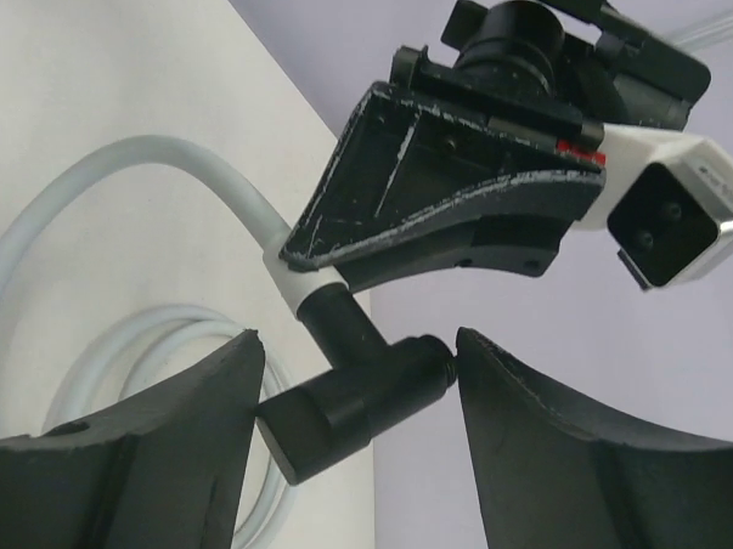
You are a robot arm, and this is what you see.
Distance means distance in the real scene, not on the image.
The vector from point (215, 131) to point (235, 368) has a length of 48.6 cm.
Point (261, 78) has a depth from the camera of 67.2 cm.
The photo places point (533, 423) at a depth of 8.3 cm.
The photo places point (215, 131) at a depth of 54.4 cm.
For point (235, 368) versus point (410, 290), closer to the camera is point (235, 368).
Point (79, 67) is at a depth of 39.3 cm.
Point (562, 258) sits 72.9 cm from the camera.
Straight-line distance, point (410, 290) to point (533, 423): 75.2 cm.
